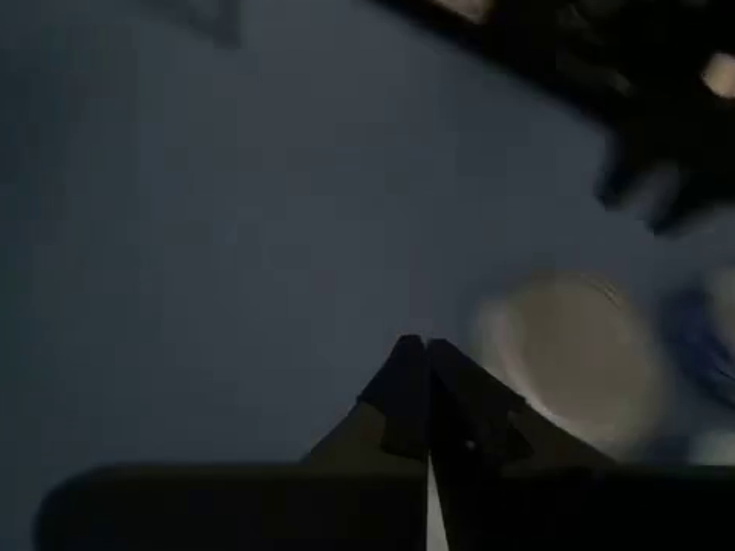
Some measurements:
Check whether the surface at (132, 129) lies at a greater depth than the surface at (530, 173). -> no
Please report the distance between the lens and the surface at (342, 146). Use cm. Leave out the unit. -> 28.5
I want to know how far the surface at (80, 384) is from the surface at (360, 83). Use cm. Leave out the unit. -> 22.5
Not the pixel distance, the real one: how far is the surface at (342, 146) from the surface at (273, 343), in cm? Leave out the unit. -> 12.4
